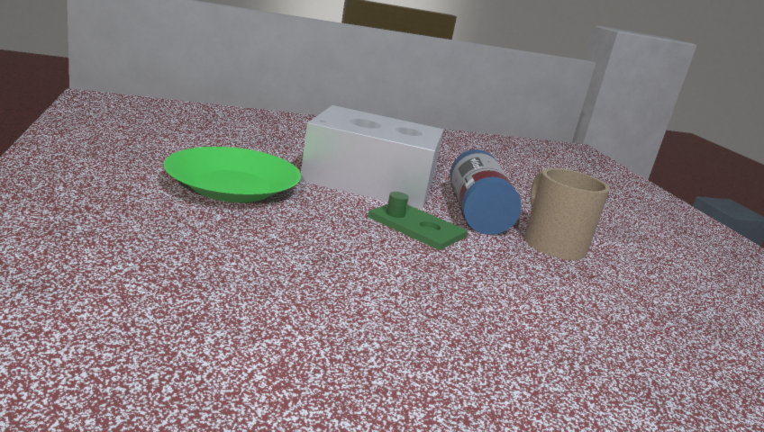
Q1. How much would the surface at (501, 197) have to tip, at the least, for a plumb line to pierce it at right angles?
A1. Roughly 90°

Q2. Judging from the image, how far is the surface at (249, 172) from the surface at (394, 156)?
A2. Roughly 6.9 in

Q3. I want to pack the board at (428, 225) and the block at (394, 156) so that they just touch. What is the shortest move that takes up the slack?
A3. Roughly 0.4 in

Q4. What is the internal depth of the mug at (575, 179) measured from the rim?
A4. Roughly 3.0 in

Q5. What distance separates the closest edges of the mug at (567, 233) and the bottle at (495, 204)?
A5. Roughly 0.5 in

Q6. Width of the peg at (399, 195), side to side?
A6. Roughly 0.8 in

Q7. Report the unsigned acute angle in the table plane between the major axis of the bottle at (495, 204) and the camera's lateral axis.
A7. Roughly 88°

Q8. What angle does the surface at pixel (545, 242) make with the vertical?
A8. Roughly 1°

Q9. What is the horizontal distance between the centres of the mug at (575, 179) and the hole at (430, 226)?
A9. Roughly 5.9 in

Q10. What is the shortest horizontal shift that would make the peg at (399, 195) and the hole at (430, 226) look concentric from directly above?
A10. Roughly 1.7 in

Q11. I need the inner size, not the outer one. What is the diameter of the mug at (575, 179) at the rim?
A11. Roughly 2.5 in

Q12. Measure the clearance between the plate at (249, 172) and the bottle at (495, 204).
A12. Roughly 7.2 in

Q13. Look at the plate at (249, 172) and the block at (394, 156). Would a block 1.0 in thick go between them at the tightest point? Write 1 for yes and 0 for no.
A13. 0

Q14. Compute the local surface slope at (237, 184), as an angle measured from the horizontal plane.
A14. Roughly 0°

